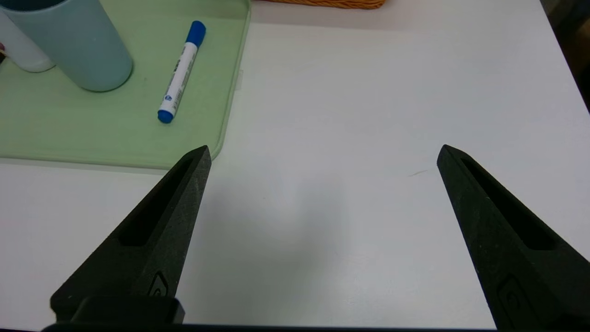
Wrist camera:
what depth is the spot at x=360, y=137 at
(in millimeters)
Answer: approximately 315 mm
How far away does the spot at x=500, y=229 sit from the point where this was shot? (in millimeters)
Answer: approximately 79 mm
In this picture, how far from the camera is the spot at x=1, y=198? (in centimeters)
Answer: approximately 27.9 cm
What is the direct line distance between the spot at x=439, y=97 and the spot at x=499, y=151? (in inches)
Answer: approximately 3.4 in
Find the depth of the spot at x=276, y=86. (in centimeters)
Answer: approximately 34.4 cm
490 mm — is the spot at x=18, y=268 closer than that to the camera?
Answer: yes
